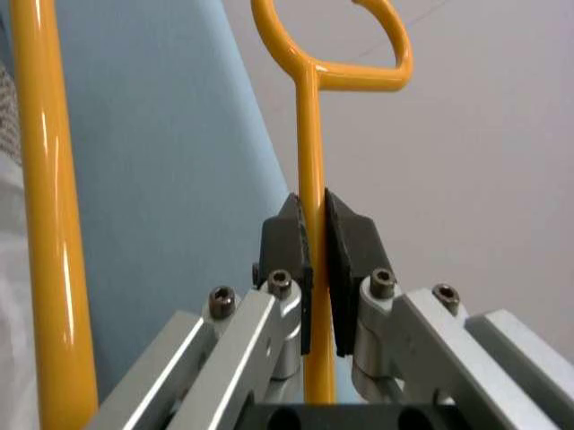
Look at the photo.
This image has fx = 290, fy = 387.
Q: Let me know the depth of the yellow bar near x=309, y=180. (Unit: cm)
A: 12.9 centimetres.
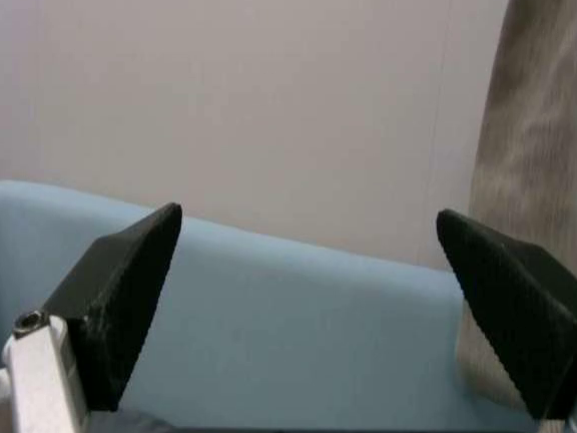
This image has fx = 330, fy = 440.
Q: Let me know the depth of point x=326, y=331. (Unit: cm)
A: 35.7 centimetres.
